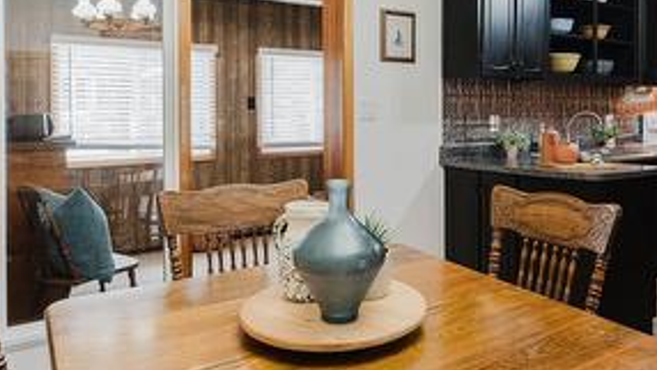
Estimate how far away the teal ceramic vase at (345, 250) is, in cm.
112.4
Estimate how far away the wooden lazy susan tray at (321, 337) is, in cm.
116.0
